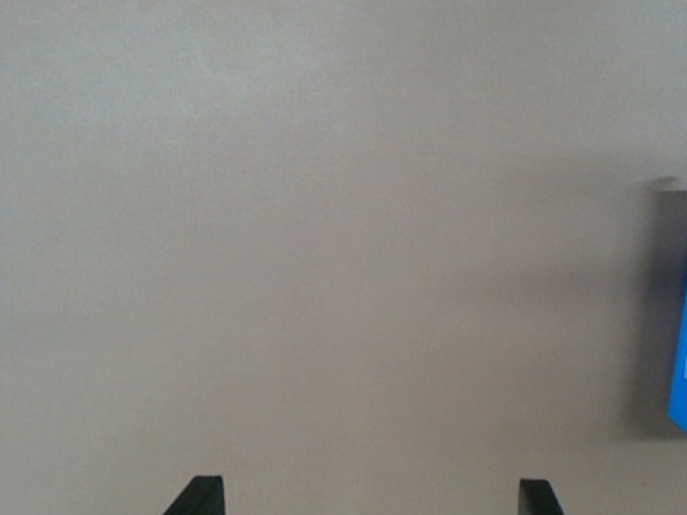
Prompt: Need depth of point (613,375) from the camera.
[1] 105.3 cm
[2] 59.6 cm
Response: [2] 59.6 cm

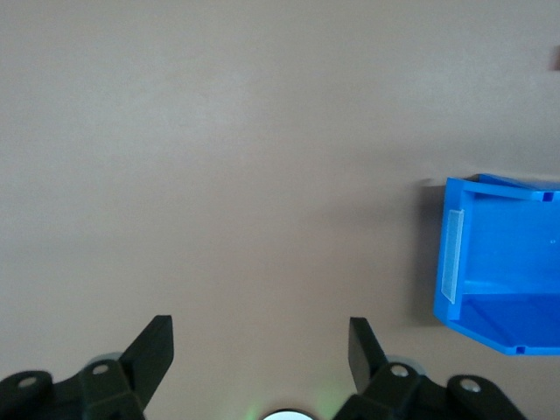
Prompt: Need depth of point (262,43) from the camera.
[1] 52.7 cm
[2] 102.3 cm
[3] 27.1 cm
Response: [1] 52.7 cm

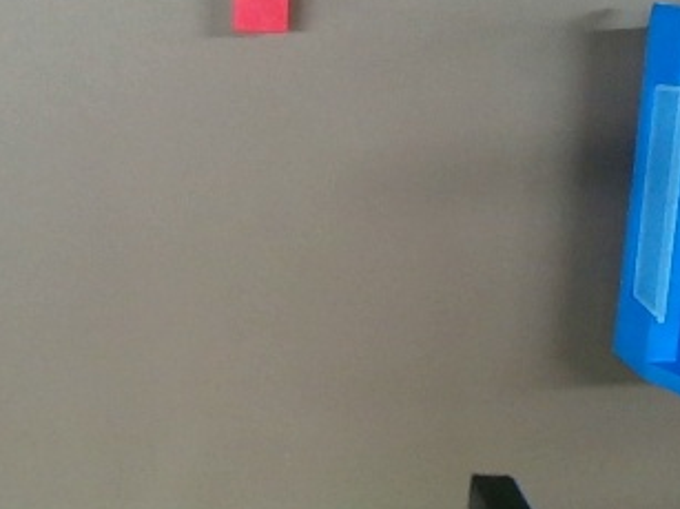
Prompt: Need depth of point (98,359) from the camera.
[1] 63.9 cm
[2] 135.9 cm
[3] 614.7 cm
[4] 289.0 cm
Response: [1] 63.9 cm

